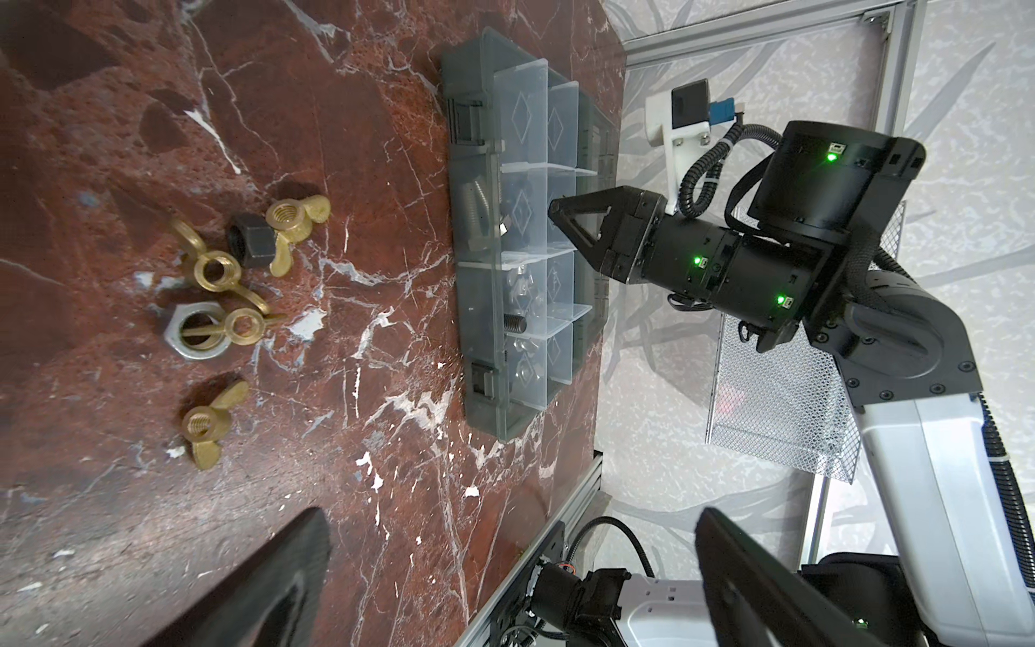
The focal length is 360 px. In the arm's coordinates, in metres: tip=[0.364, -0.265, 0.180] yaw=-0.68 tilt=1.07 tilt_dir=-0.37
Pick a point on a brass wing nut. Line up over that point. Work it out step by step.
Brass wing nut: pixel (206, 421)
Spot straight below the gripper: (230, 403)
Offset right in the picture ≈ -0.009 m
Offset up in the picture ≈ -0.006 m
Picture right, in the arm's axes = (cos(yaw), sin(yaw)) = (cos(-0.68), sin(-0.68)) = (0.778, -0.629)
Picture up, in the arm's axes = (-sin(yaw), cos(yaw)) = (0.629, 0.778)
Move = offset right × picture right + offset up × picture up = -0.009 × (0.778, -0.629) + (-0.006) × (0.629, 0.778) = (-0.011, 0.001) m
Goal = tip + move = (0.364, -0.265) + (-0.011, 0.001) = (0.353, -0.264) m
Length of the move = √((-0.011)² + 0.001²) = 0.011 m
Already lined up (within 0.02 m)? 0.011 < 0.02, so yes
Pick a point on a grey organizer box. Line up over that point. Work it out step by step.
Grey organizer box: pixel (526, 126)
Spot straight below the gripper: (230, 403)
Offset right in the picture ≈ 0.219 m
Offset up in the picture ≈ 0.159 m
Picture right, in the arm's axes = (cos(yaw), sin(yaw)) = (cos(-0.68), sin(-0.68)) = (0.778, -0.629)
Picture up, in the arm's axes = (-sin(yaw), cos(yaw)) = (0.629, 0.778)
Move = offset right × picture right + offset up × picture up = 0.219 × (0.778, -0.629) + 0.159 × (0.629, 0.778) = (0.270, -0.014) m
Goal = tip + move = (0.364, -0.265) + (0.270, -0.014) = (0.634, -0.279) m
Length of the move = √(0.270² + (-0.014)²) = 0.270 m
Already lined up (within 0.02 m)? 0.270 ≥ 0.02, so no
